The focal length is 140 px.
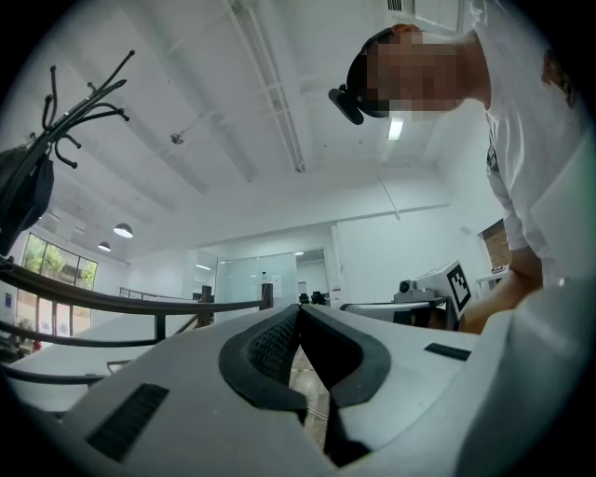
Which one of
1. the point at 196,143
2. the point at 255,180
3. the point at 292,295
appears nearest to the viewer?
the point at 196,143

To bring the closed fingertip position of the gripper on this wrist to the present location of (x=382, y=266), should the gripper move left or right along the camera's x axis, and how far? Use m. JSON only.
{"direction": "right", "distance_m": 1.390}

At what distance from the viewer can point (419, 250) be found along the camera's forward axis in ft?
6.882

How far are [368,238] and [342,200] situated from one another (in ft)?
2.910

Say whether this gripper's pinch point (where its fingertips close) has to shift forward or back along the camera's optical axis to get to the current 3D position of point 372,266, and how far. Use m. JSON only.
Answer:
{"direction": "forward", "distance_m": 2.076}

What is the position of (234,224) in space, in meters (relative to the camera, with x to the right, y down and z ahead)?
(-1.466, -0.278, 2.998)

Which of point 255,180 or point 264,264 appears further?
point 264,264

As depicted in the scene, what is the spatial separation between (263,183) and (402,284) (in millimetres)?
3522

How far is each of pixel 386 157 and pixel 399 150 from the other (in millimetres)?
452

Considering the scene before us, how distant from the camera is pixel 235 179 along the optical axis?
135.54 inches

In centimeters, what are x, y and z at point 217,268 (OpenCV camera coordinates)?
(-297.9, 114.8, 464.5)

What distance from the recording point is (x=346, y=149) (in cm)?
271.9

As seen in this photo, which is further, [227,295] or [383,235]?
[227,295]

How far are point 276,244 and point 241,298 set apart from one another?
2.142 metres

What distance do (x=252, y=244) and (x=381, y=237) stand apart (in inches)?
155.31

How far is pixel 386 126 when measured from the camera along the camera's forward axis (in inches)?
78.33

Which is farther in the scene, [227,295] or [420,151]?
[227,295]

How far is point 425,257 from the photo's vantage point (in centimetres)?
203.5

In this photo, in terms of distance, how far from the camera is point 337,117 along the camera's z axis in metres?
2.077

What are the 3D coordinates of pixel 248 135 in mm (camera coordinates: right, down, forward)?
(-1028, -2050, 2381)

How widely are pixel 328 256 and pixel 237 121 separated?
13.266 feet

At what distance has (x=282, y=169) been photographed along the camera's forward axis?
327.1cm

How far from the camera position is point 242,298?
4228 millimetres

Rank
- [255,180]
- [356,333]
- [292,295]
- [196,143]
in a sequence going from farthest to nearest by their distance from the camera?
1. [292,295]
2. [255,180]
3. [196,143]
4. [356,333]

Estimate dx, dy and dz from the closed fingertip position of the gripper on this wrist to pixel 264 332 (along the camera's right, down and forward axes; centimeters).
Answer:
(-2.7, -0.1, -4.2)

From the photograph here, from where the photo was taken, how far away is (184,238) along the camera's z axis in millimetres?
3289

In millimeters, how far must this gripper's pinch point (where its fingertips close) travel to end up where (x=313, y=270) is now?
4615
